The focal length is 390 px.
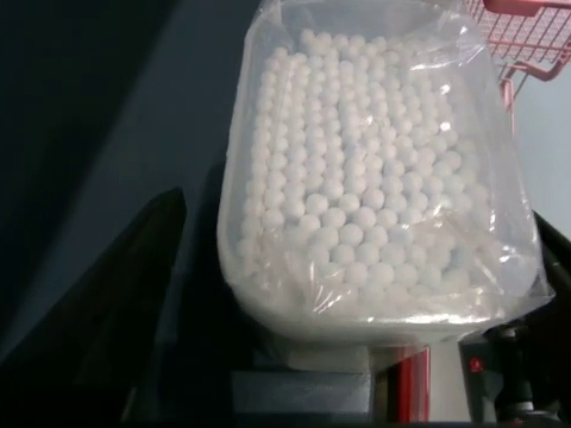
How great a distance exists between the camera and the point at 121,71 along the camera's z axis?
0.668 ft

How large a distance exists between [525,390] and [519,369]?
0.124ft

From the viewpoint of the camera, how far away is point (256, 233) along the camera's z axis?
0.08m

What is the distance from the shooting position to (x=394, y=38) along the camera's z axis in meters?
0.10

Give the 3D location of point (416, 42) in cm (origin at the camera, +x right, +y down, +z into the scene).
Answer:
(3.4, -4.5, 10.1)

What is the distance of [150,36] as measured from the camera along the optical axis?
216 mm

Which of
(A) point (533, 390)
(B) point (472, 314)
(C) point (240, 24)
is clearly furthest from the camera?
(A) point (533, 390)

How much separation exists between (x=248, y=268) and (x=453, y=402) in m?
0.80

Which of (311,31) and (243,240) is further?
(311,31)

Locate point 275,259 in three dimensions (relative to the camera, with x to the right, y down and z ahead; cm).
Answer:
(-0.2, 0.9, 7.6)

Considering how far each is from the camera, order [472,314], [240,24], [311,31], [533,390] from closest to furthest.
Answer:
1. [472,314]
2. [311,31]
3. [240,24]
4. [533,390]

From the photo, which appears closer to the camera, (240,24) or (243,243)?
(243,243)

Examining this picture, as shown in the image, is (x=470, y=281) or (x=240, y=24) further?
(x=240, y=24)

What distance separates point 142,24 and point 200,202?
11.6 centimetres

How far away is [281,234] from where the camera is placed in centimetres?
7.8

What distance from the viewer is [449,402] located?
717 mm

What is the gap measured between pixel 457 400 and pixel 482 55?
781 mm

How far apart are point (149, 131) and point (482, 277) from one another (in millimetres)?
161

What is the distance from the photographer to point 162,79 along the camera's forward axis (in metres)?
0.20

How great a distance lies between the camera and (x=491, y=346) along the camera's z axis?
74.5 centimetres

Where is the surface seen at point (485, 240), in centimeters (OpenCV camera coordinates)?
(4.1, 0.5, 7.8)

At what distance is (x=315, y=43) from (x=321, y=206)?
0.153 feet

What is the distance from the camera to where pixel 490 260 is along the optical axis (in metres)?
0.07
